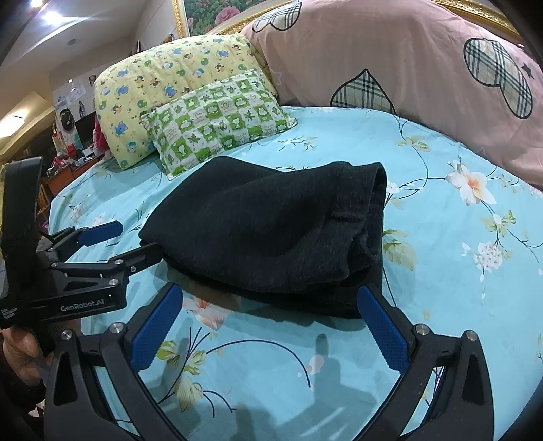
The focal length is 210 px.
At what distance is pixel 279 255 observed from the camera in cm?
15.9

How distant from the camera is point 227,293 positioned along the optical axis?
0.20 m

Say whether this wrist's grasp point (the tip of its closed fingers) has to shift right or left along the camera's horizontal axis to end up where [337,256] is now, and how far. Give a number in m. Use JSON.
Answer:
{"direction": "right", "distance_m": 0.041}

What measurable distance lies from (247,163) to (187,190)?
78 millimetres

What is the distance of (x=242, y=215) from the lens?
17.5 cm

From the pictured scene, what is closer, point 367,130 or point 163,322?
point 163,322

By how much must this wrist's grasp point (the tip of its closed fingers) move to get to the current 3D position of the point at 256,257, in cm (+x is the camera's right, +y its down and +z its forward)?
(-1.1, -1.0, 3.2)

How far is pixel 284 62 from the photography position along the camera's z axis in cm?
46.8

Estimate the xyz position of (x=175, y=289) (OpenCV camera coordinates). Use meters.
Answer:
(-0.051, 0.036, 0.103)

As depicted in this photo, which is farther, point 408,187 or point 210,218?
point 408,187

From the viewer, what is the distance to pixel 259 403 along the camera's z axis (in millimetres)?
115

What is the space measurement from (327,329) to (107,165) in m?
0.65

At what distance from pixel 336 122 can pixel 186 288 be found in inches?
17.56

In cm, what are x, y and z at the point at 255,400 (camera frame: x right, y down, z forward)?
(-1.1, 13.5, 11.7)

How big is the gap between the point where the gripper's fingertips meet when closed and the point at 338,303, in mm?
56

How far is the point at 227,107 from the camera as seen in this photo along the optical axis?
17.40 inches

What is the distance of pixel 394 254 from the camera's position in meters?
0.19

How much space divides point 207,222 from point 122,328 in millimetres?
139

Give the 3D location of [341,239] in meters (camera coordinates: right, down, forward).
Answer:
(0.048, 0.011, 0.132)

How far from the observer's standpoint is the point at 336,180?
0.16 metres

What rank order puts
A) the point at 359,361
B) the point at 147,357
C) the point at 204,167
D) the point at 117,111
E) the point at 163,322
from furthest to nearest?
the point at 117,111
the point at 204,167
the point at 359,361
the point at 163,322
the point at 147,357

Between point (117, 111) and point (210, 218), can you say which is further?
point (117, 111)

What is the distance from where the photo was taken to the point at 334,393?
0.11m

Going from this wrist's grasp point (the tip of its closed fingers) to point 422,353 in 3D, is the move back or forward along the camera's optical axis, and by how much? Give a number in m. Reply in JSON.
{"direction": "back", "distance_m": 0.081}

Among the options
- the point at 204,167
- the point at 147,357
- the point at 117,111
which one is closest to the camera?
the point at 147,357

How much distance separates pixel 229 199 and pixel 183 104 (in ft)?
1.29

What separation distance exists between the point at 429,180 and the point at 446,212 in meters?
0.07
